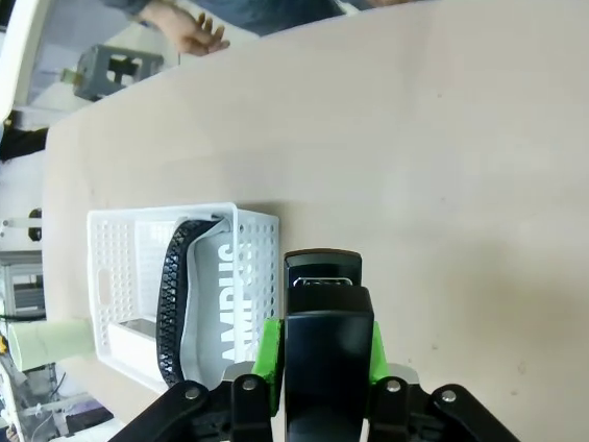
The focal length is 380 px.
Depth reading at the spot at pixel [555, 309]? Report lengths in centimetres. 19.8
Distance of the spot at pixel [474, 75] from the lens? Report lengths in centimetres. 22.3
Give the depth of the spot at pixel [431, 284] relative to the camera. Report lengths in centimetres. 25.0
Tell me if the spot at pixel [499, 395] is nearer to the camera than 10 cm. nope
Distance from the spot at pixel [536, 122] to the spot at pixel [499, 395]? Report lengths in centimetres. 18.4
